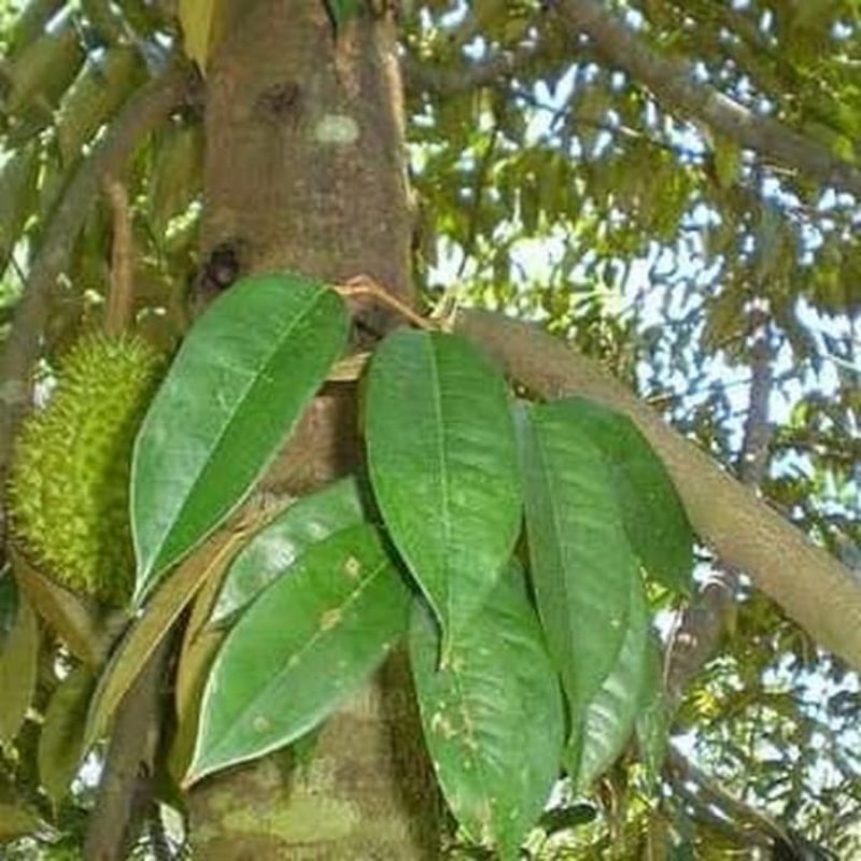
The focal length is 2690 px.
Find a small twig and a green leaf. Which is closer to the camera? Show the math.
Small twig: at (120, 262), depth: about 185.1 cm
Green leaf: at (228, 410), depth: about 130.8 cm
Compare the depths: 130.8 < 185.1
Closer to the camera: green leaf
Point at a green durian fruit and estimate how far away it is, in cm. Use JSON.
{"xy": [84, 466], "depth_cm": 185.0}
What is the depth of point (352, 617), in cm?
135.0
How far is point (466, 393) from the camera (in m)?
1.34
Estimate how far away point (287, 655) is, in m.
1.32
